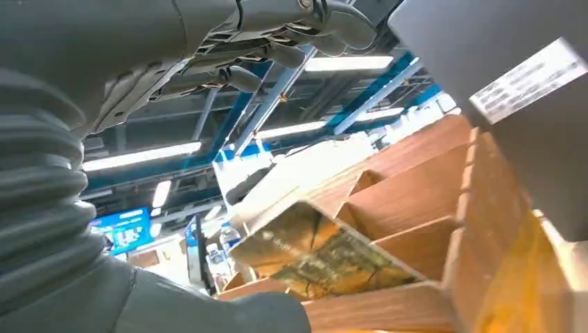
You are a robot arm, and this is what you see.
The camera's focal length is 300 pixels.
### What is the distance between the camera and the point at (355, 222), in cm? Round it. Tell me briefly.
The point at (355, 222) is at a depth of 24 cm.

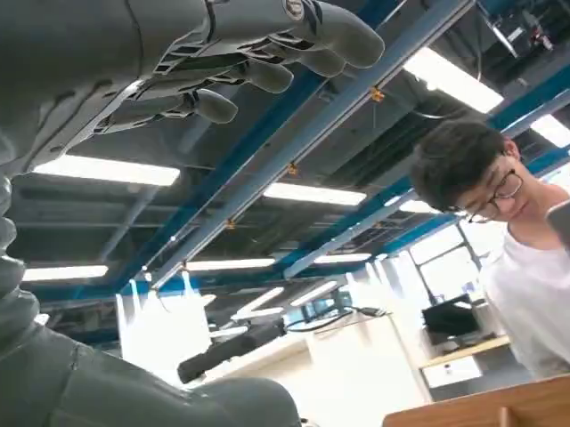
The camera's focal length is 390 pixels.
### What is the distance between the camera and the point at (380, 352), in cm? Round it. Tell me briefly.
The point at (380, 352) is at a depth of 58 cm.

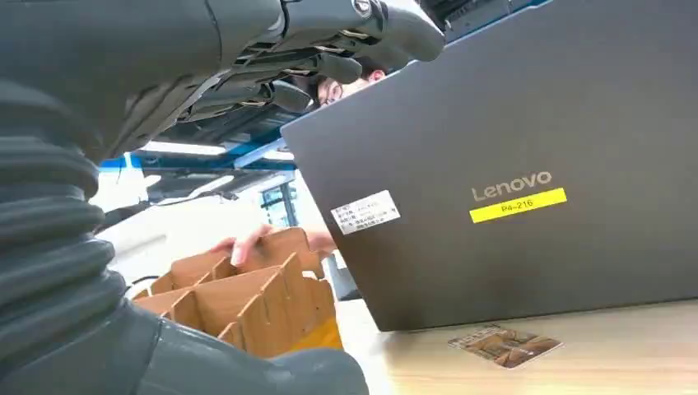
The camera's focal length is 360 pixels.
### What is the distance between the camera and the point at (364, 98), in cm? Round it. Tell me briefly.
The point at (364, 98) is at a depth of 30 cm.

